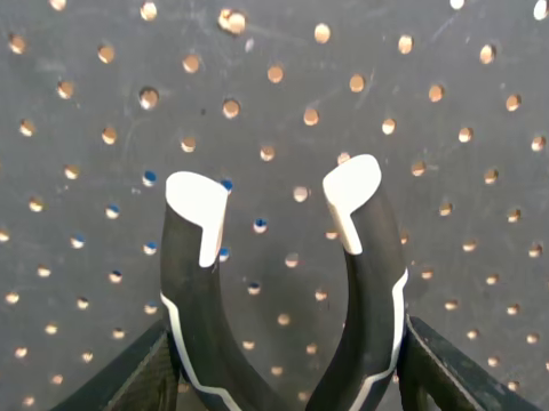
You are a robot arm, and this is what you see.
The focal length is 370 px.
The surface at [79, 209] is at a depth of 130 mm.
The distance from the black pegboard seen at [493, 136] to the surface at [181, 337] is 117 mm.
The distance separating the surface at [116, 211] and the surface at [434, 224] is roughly 115 mm.
